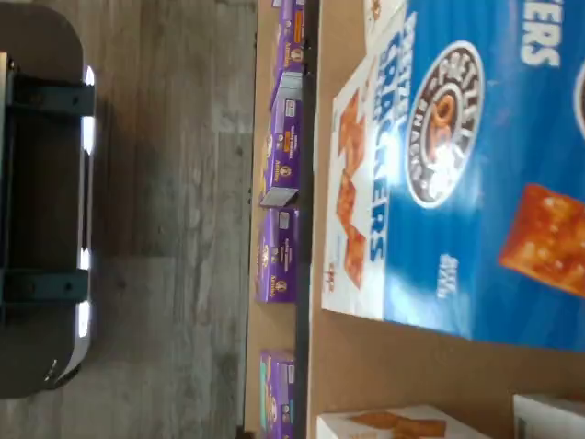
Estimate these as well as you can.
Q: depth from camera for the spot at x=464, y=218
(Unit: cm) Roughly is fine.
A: Close to 16 cm.
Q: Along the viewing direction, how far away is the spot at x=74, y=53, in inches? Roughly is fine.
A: Roughly 29 in.
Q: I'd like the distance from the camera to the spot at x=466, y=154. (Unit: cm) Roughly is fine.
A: Depth: 17 cm.
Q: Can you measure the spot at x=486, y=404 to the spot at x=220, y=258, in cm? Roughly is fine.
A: I'd say 75 cm.
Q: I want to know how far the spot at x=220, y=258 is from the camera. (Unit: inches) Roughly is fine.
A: Roughly 42 in from the viewpoint.
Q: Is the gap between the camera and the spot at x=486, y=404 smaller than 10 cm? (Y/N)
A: N.
